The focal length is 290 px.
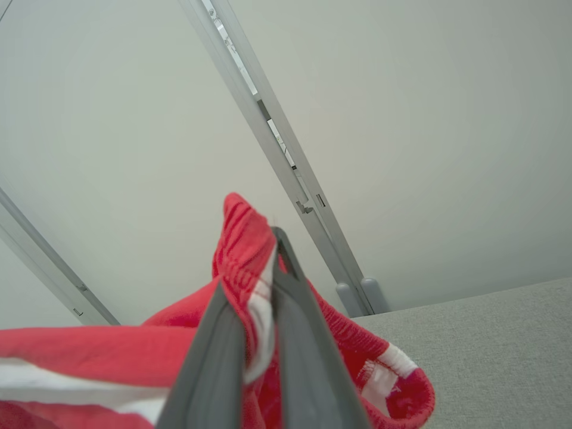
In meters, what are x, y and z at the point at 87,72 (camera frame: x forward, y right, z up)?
(0.672, -0.490, 0.355)

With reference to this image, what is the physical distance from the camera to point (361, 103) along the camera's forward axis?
0.588 m

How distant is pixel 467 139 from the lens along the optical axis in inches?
22.80

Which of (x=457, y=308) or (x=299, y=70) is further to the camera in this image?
(x=299, y=70)

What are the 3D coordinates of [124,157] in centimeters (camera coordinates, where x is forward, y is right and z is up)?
(75.9, -43.8, 15.7)

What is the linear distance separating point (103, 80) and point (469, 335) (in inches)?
34.70

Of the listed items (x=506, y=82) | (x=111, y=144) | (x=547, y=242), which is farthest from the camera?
(x=111, y=144)

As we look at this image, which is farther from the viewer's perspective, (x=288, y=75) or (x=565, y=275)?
(x=565, y=275)

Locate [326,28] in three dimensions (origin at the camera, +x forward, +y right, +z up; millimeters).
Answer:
(545, 75, 341)

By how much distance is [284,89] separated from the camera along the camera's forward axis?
0.606 metres

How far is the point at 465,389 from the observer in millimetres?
341

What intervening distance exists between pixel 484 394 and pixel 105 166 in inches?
36.16

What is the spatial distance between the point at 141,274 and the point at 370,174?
2.602ft

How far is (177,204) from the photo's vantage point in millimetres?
792

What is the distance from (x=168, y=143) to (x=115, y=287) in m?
0.641

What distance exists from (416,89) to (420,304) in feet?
1.651

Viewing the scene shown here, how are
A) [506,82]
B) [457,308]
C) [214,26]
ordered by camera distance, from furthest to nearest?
[214,26] > [506,82] > [457,308]

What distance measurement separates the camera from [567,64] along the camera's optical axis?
1.632ft

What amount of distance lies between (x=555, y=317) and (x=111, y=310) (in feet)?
4.165

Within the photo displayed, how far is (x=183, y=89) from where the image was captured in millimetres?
647

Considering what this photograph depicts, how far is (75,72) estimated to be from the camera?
26.64 inches

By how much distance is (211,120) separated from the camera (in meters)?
0.666

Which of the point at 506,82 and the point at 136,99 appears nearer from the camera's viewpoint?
the point at 506,82
